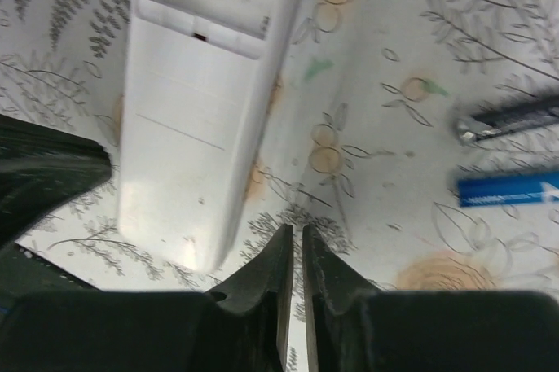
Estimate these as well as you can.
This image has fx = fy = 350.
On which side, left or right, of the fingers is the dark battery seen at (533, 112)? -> right
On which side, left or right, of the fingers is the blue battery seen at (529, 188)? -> right
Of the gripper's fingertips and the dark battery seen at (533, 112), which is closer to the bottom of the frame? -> the gripper's fingertips
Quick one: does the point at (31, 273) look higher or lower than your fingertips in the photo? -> lower
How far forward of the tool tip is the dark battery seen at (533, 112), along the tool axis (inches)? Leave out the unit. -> 0.2
